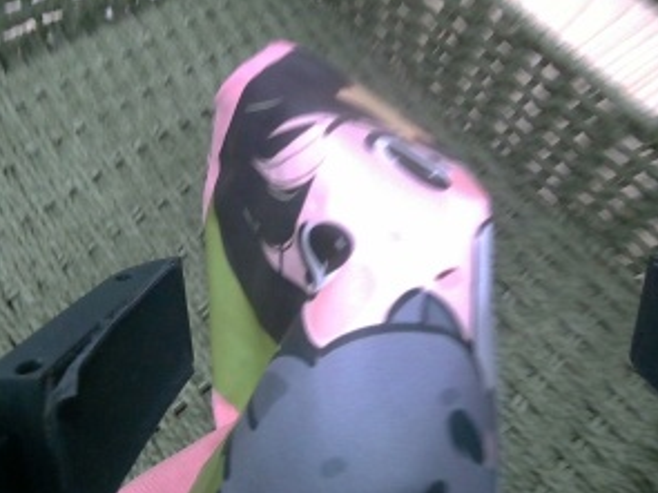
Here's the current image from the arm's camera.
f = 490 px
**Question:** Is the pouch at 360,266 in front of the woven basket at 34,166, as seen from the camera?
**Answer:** yes

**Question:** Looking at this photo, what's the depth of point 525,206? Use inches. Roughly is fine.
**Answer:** From the lens, point 525,206 is about 8in away.

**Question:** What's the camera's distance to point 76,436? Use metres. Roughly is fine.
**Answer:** The camera is separated from point 76,436 by 0.06m.

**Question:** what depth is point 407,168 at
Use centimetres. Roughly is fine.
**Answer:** Point 407,168 is at a depth of 13cm.

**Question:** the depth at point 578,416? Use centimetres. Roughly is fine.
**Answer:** Along the camera's viewing axis, point 578,416 is 17cm out.

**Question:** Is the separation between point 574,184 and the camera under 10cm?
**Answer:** no

